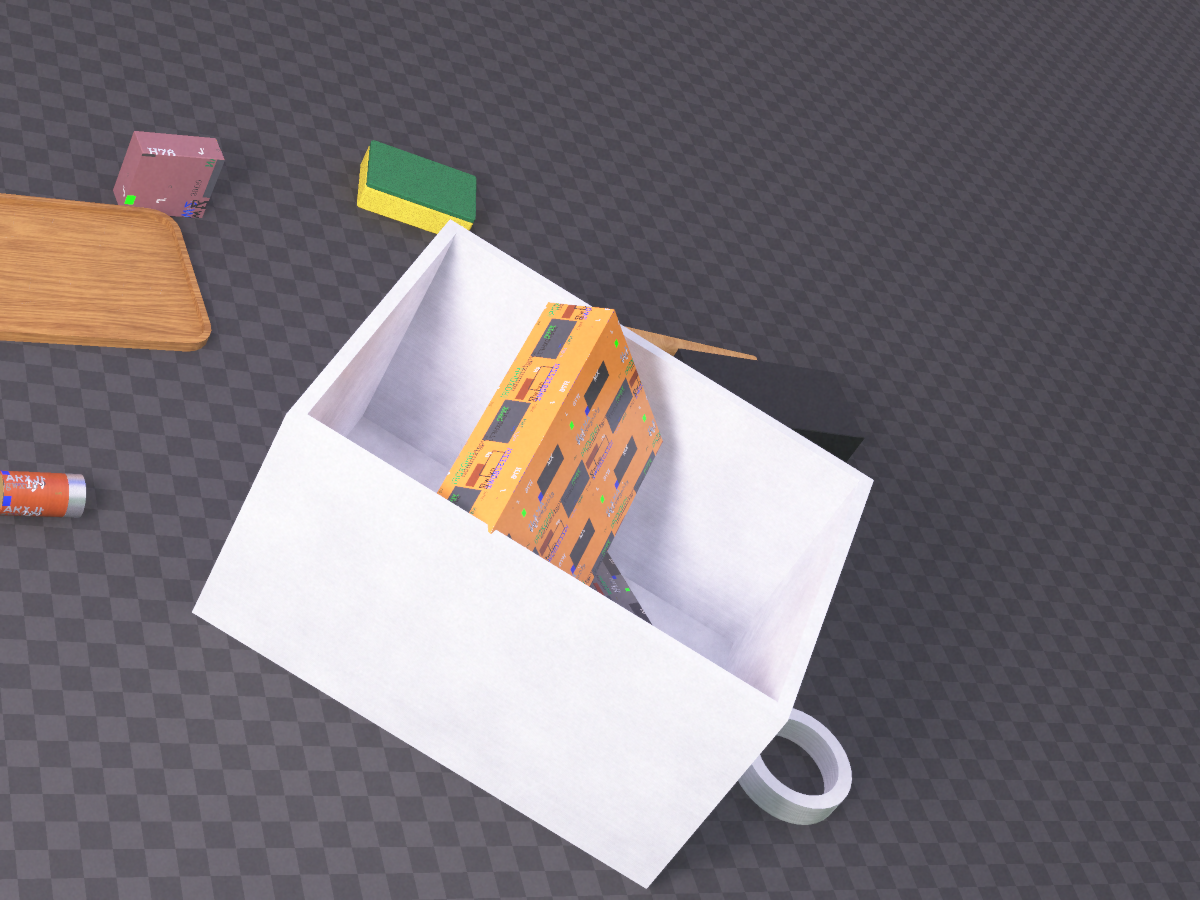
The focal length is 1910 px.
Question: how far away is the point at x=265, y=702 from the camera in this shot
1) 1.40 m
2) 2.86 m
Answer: 1) 1.40 m

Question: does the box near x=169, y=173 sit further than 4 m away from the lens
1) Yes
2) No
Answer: 2) No

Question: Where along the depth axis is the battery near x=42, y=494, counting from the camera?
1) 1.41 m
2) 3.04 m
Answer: 1) 1.41 m

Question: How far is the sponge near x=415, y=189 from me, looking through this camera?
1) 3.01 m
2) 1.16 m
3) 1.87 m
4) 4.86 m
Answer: 3) 1.87 m

